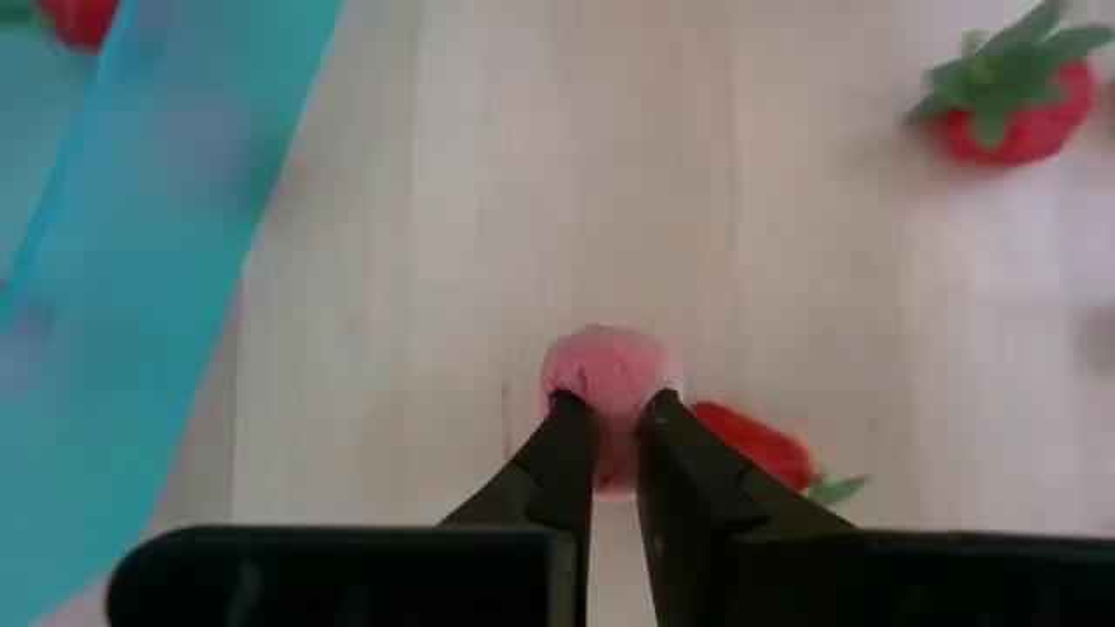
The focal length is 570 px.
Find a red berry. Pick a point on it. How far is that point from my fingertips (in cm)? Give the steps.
Where the fingertips would meet: pixel (614, 417), depth ≈ 11.0 cm
Red berry: pixel (769, 446), depth ≈ 13.4 cm
Ahead = object depth - fingertip depth = 13.4 - 11.0 = 2.4 cm
Right of the fingertips ≈ 3.9 cm
Down from the fingertips ≈ 1.1 cm
Total distance = √(ahead² + right² + down²) = √(2.4² + 3.9² + 1.1²) = 4.7 cm
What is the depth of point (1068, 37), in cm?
13.7
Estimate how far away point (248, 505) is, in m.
0.153
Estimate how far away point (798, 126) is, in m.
0.166
